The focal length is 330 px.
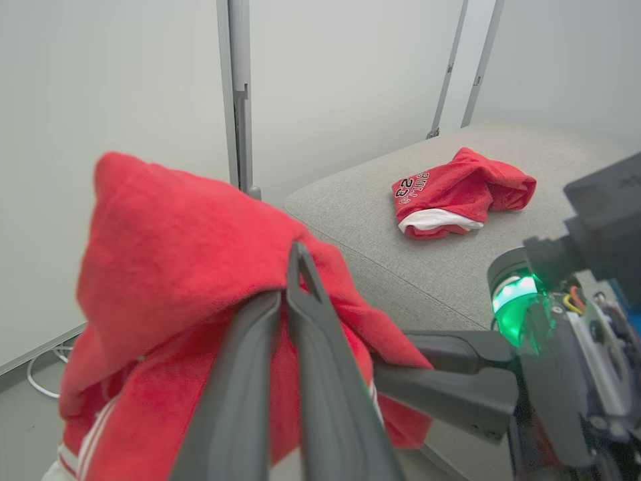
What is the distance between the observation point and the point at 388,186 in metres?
0.617

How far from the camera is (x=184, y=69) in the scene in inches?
23.43

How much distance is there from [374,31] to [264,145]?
0.489 meters

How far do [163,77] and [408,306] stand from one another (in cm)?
58.0

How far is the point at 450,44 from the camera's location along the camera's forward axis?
1.305 meters

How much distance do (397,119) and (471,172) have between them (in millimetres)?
914

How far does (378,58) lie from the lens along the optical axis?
1016 mm

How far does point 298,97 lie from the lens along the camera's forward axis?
847 mm

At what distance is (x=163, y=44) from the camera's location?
54.8 cm

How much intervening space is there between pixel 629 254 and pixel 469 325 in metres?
0.344

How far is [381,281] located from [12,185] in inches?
23.26

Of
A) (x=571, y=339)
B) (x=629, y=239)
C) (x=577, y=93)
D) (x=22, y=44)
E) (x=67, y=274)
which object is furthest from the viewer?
(x=577, y=93)

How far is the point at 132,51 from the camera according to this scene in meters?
0.513

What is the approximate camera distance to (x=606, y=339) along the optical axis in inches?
4.90

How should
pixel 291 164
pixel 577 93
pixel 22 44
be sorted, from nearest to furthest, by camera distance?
1. pixel 22 44
2. pixel 291 164
3. pixel 577 93

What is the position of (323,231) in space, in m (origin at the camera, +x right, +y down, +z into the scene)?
(0.005, -0.016, 0.536)

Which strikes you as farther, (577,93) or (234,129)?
(577,93)

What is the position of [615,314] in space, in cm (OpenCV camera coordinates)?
(10.6, 2.7, 12.3)

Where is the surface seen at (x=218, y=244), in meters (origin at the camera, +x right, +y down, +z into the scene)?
(-0.028, 0.001, 0.087)

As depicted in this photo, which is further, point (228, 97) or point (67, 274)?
point (228, 97)

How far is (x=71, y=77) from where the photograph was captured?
0.463 m

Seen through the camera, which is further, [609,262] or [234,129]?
[234,129]

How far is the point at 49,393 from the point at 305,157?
83.6 centimetres
